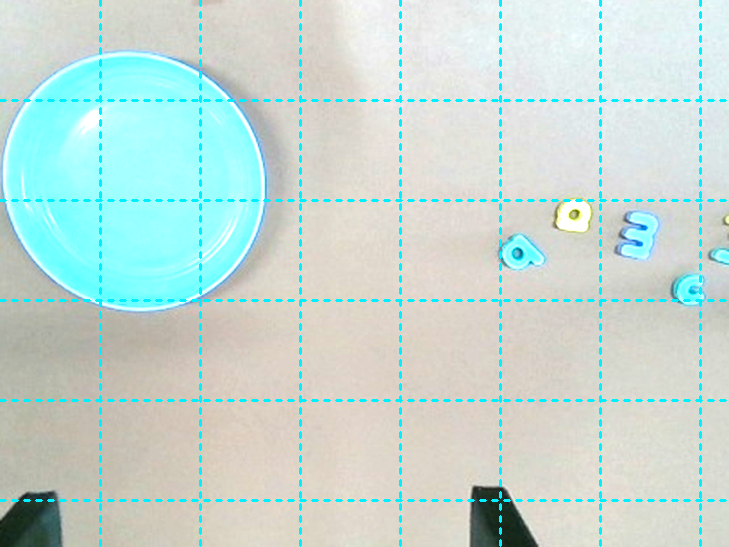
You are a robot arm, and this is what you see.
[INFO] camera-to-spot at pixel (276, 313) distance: 57 cm.
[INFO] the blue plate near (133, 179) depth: 53 cm.
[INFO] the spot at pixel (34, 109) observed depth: 49 cm.
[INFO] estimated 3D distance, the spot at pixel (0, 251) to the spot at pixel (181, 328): 16 cm.
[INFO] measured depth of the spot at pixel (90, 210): 53 cm.
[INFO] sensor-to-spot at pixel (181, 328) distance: 57 cm.
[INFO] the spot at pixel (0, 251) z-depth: 54 cm.
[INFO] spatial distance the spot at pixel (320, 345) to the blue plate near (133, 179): 20 cm.
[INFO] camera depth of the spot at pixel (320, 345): 59 cm.
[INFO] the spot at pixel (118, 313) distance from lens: 56 cm.
